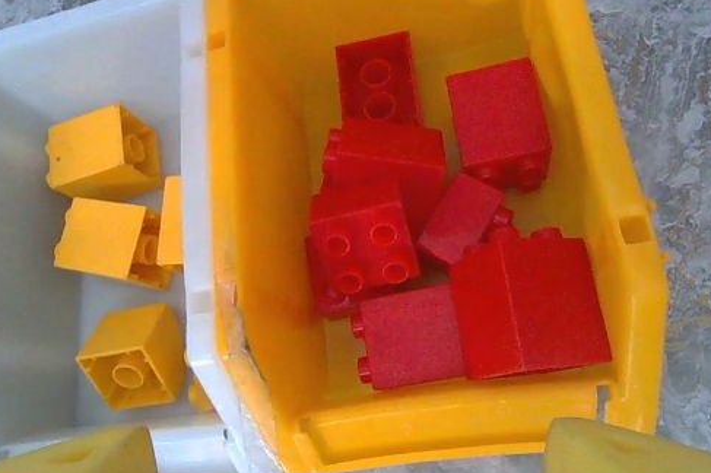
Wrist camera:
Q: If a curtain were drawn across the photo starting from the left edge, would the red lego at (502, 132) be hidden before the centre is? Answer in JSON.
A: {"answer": "no"}
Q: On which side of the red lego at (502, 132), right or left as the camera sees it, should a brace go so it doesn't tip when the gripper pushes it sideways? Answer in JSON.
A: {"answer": "right"}
